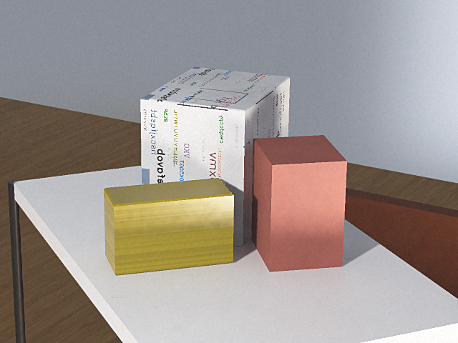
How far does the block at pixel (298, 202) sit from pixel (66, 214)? about 7.7 inches
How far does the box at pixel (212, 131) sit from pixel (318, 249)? about 4.2 inches
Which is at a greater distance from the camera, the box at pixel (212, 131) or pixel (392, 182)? pixel (392, 182)
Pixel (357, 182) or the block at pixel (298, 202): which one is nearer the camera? the block at pixel (298, 202)
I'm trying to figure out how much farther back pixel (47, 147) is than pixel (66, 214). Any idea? about 202.5 inches
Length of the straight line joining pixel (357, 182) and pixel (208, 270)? about 190.5 inches
